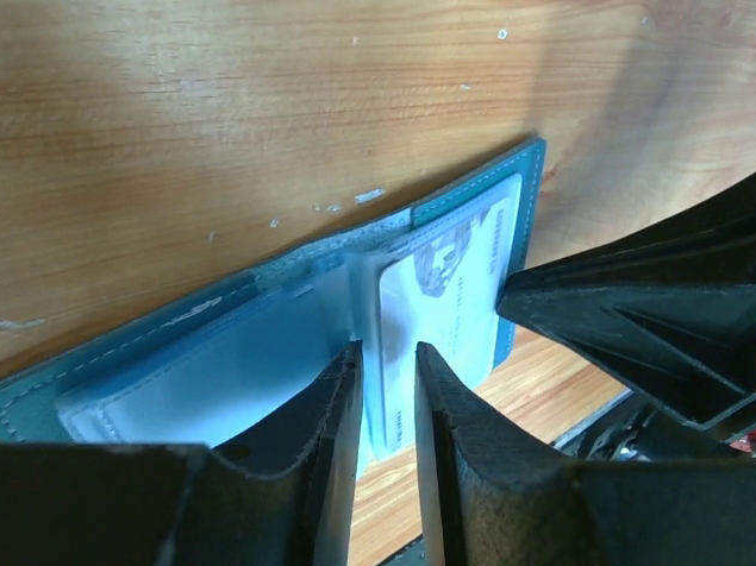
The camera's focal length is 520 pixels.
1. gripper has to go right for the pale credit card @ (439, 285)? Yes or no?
yes
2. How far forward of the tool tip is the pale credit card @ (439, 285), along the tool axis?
1.7 cm
